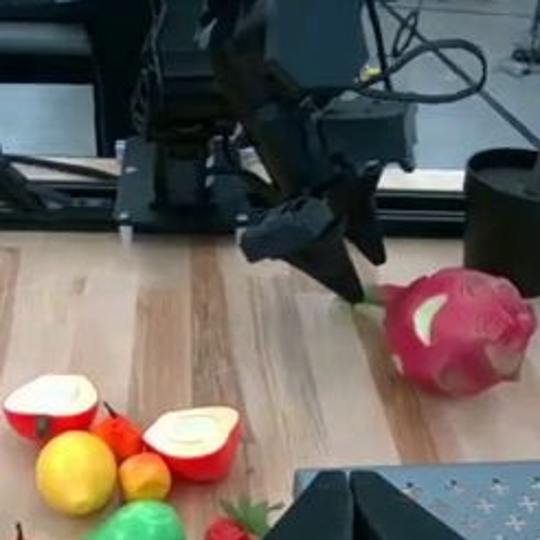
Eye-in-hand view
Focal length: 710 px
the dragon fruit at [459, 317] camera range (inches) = 17.8
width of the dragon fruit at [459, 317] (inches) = 3.8
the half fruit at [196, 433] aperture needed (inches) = 2.1
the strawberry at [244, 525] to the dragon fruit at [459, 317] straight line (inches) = 7.6
